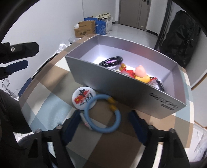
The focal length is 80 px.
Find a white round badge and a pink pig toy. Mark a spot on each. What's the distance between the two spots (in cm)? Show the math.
White round badge: pixel (81, 97), depth ≈ 12.6 cm
Pink pig toy: pixel (141, 72), depth ≈ 12.5 cm
Gap in the image plane ≈ 10.8 cm
Depth gap = 12.6 − 12.5 = 0.1 cm
Straight-line distance = √(gap in the image plane² + depth gap²) = √(10.8² + 0.1²) = 10.8 cm
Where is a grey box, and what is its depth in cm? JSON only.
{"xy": [116, 82], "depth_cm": 9.3}
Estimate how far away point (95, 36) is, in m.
0.139
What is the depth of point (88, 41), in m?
0.130
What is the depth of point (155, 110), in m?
0.096
